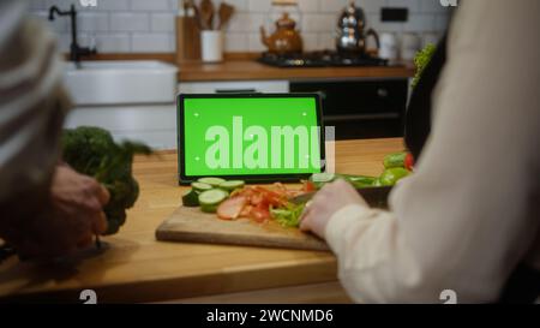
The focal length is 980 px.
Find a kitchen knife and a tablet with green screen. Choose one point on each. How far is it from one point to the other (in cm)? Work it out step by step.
Kitchen knife: at (366, 192), depth ≈ 150.4 cm
Tablet with green screen: at (250, 136), depth ≈ 169.6 cm
Offset in the image plane ≈ 20.5 cm
Depth offset = 169.6 - 150.4 = 19.2 cm
Straight-line distance = sqrt(offset in the image plane^2 + depth offset^2) = sqrt(20.5^2 + 19.2^2) = 28.1 cm
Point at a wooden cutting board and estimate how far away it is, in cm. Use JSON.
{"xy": [233, 232], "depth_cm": 143.0}
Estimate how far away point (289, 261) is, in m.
1.38
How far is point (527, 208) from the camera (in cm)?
120.7
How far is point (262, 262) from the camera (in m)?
1.38
